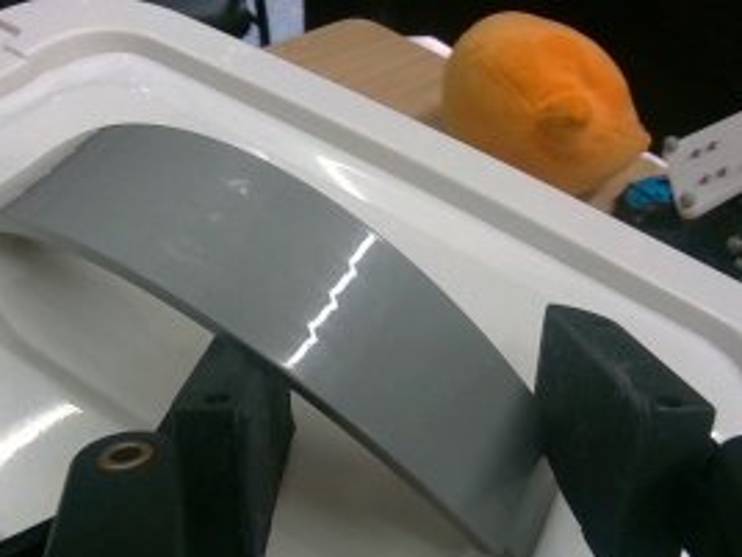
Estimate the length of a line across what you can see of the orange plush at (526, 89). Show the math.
True span ≈ 14.4 cm
Edge pixels: (451, 53), (643, 146)
Span in pixels = √((643 - 451)² + (146 - 53)²) = 213 px
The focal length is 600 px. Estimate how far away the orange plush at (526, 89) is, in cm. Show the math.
Depth = focal length · true span / span in pixels = 600 · 14.4 / 213 = 40.6 cm
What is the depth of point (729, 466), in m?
0.068
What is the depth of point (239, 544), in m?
0.074
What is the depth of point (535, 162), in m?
0.396
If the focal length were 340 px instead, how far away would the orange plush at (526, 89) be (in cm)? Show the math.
Depth = focal length · true span / span in pixels = 340 · 14.4 / 213 = 23.0 cm
